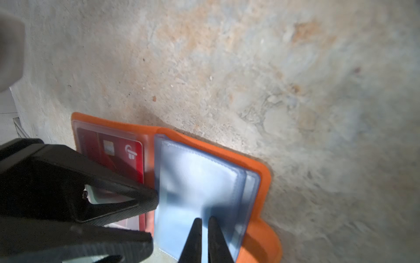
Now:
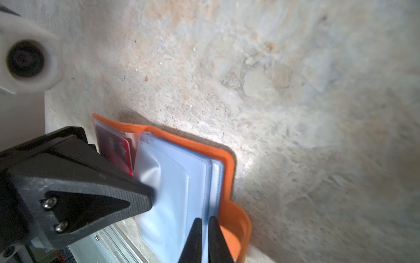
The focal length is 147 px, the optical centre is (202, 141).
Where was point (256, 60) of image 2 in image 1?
[280, 100]
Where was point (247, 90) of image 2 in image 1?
[267, 127]
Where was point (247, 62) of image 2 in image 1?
[269, 100]
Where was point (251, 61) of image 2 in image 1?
[274, 100]
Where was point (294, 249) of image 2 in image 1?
out of view
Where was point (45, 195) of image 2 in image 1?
moved
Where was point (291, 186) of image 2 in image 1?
[309, 225]
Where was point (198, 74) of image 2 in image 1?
[213, 103]
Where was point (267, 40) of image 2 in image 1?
[293, 82]
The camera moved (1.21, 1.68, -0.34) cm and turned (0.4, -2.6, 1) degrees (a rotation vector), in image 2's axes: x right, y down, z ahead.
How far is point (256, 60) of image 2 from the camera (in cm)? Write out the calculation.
Match in image 1: (280, 100)
Lens distortion: small, but non-square pixels can throw off triangulation
Depth ≈ 6.6 cm
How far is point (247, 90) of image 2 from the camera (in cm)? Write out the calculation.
Match in image 1: (267, 127)
Lens distortion: small
Corrected for the turn = (267, 127) rotated by (-0.4, 2.6, -1) degrees = (275, 127)
Parallax in y = 127 - 90 = 37 px
Pixels from centre = 127 - 141 = -14 px
Depth = (focal length · move down - pixels from centre · move ahead) / parallax = (147 · 1.68 - (-14) · (-0.34)) / 37 = (246.96 - 4.76) / 37 = 242.2 / 37 = 6.5 cm
